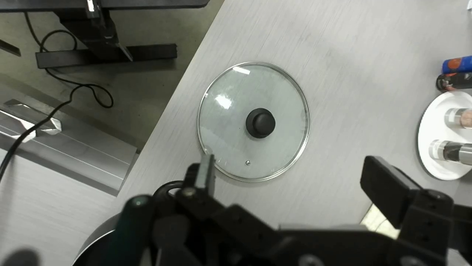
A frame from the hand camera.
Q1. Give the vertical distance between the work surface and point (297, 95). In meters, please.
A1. It's 0.00 metres up.

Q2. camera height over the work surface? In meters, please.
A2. It's 0.54 metres up.

